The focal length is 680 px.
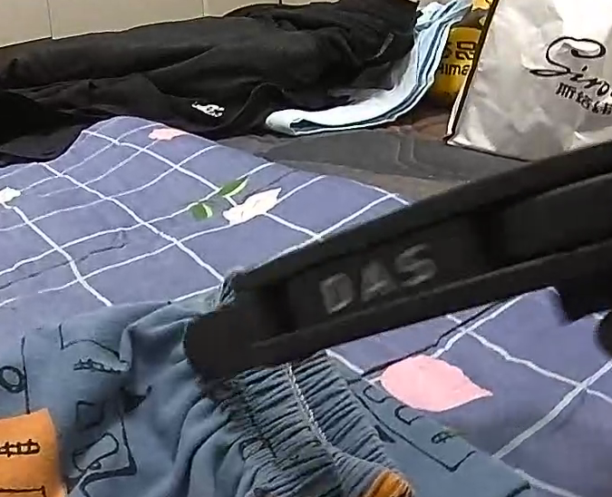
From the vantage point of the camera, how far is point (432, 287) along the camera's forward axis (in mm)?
114

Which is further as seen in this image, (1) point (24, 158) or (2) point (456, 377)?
(1) point (24, 158)

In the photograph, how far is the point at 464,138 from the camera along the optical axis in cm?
82.3

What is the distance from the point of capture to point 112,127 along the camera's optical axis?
71.9 cm

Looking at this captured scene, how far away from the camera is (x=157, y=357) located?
19.7cm

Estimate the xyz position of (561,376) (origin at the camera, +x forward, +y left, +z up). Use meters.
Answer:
(0.271, -0.109, -0.050)

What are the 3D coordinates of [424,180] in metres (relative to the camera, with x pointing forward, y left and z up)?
(0.700, -0.122, 0.073)

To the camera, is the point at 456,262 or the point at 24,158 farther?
the point at 24,158

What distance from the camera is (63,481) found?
0.561 ft

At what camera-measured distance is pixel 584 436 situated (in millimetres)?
229

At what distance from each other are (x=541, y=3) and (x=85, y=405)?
0.703 m

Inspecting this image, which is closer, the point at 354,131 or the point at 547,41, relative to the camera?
the point at 547,41

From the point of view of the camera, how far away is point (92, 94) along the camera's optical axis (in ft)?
2.745

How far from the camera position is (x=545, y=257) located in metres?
0.105

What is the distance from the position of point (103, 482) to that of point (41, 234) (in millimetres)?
328

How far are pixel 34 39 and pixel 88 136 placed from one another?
1.159 metres

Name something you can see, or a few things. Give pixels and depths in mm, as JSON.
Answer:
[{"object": "white shopping bag", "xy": [590, 53], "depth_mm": 665}, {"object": "waistband", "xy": [309, 425], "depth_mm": 169}]

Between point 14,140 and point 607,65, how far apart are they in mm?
662
